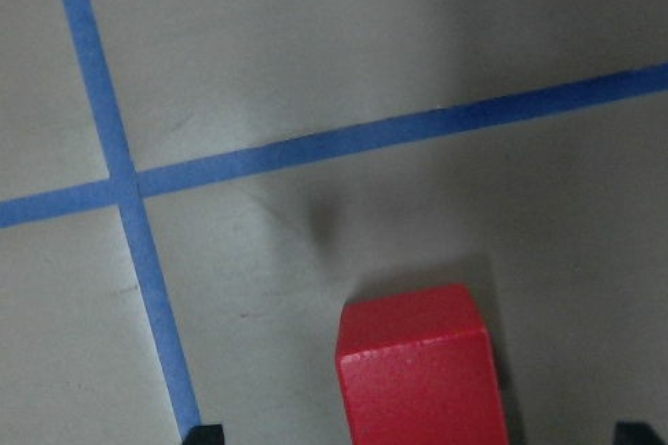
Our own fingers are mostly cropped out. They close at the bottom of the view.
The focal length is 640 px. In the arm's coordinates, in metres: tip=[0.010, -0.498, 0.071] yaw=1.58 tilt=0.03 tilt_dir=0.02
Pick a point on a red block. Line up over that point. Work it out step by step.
Red block: pixel (415, 356)
Where the gripper would land: (415, 377)
Offset right in the image ≈ 0.000 m
Offset up in the image ≈ 0.006 m
Image right, in the arm's axes = (cos(yaw), sin(yaw)) = (cos(1.58), sin(1.58)) = (-0.009, 1.000)
Image up, in the arm's axes = (-sin(yaw), cos(yaw)) = (-1.000, -0.009)
Move = offset right × image right + offset up × image up = 0.000 × (-0.009, 1.000) + 0.006 × (-1.000, -0.009) = (-0.006, 0.000) m
Goal = tip + move = (0.010, -0.498) + (-0.006, 0.000) = (0.004, -0.498) m
Distance to move = √((-0.006)² + 0.000²) = 0.006 m
Already lined up (within 0.02 m)? 0.006 < 0.02, so yes
